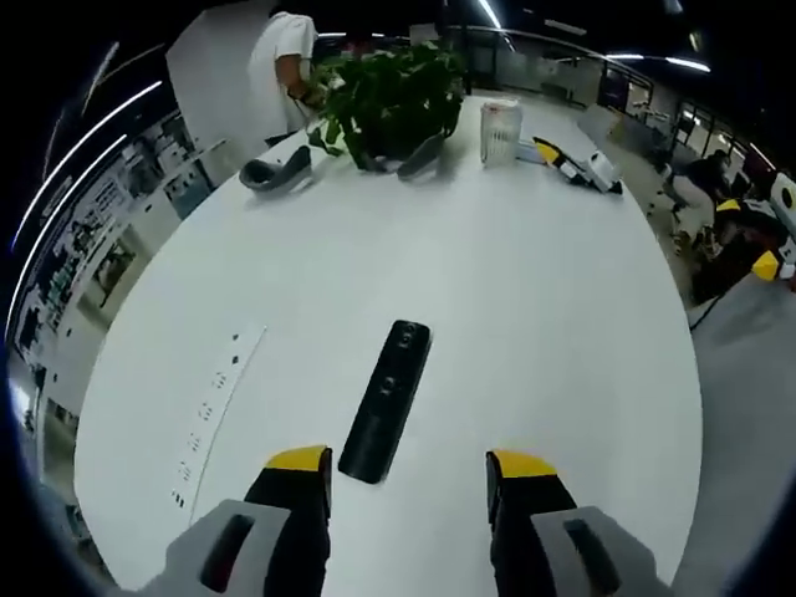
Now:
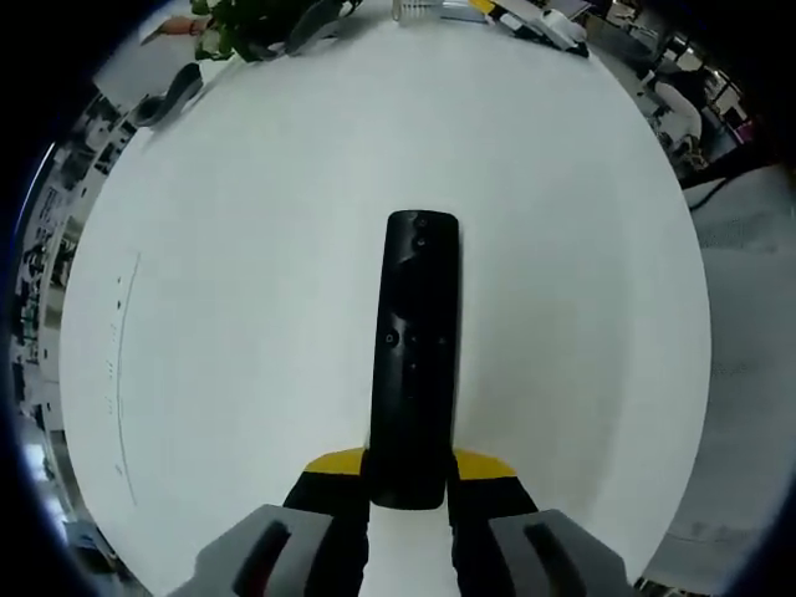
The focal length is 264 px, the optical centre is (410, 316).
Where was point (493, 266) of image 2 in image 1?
[566, 387]
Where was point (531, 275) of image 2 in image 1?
[586, 391]
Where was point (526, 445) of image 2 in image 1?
[581, 490]
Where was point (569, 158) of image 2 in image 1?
[609, 308]
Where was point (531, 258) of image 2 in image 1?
[586, 381]
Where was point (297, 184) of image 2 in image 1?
[446, 319]
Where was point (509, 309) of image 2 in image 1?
[574, 411]
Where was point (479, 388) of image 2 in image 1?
[557, 456]
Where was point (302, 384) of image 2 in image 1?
[453, 455]
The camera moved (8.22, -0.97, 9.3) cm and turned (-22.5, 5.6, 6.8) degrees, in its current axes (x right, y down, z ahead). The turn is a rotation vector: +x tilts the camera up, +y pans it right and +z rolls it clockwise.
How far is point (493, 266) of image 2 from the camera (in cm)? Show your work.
Same point in image 1: (566, 387)
Lens distortion: too large to triangulate
Estimated depth ≈ 13.9 cm
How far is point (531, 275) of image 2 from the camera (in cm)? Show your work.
Same point in image 1: (586, 391)
Lens distortion: too large to triangulate
Estimated depth ≈ 13.8 cm
